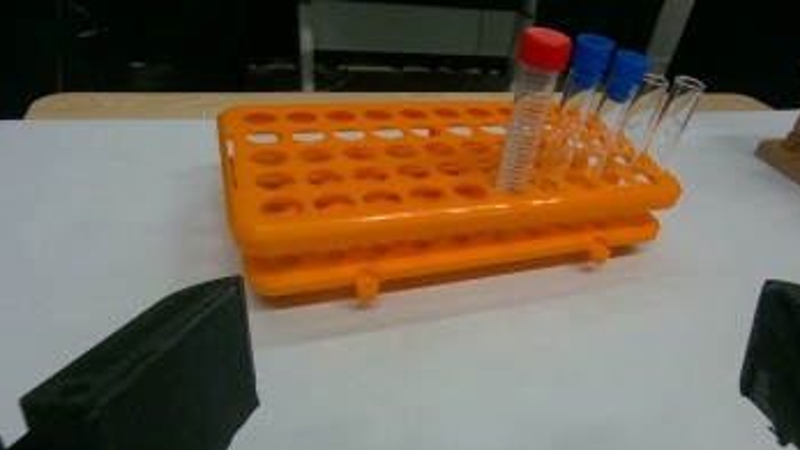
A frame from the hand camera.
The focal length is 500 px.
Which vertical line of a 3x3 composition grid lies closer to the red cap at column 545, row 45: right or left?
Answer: right
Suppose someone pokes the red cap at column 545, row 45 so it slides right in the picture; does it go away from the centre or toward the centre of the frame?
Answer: away from the centre
